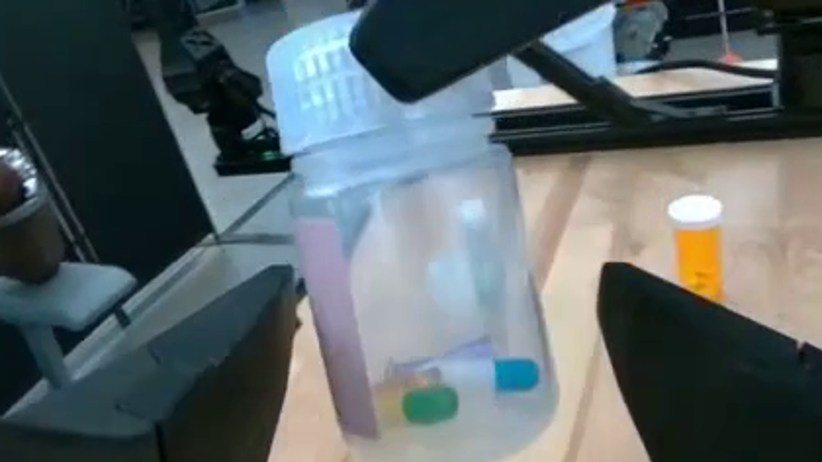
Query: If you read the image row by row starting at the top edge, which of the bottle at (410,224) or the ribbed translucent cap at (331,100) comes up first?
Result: the ribbed translucent cap
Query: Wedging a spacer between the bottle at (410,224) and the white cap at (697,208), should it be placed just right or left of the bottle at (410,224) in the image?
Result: right
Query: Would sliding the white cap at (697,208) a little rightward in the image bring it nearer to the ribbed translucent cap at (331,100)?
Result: no
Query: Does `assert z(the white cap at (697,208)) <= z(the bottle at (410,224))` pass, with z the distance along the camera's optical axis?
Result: no
